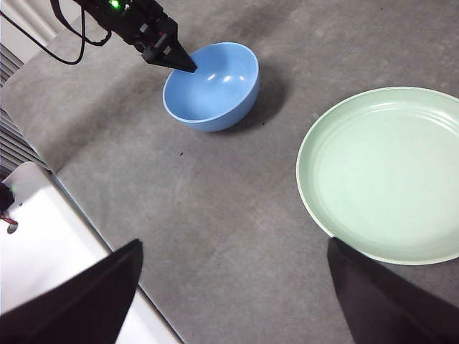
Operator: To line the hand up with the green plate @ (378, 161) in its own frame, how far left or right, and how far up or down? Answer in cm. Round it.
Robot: 16 right; 5 down
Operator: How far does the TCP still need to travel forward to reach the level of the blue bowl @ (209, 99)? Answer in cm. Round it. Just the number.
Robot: 37
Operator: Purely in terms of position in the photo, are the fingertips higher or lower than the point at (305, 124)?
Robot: lower
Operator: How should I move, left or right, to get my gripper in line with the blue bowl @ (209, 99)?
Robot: left
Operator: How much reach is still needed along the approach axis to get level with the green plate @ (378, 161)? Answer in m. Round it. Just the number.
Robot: 0.23
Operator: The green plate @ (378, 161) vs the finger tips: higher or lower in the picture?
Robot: higher
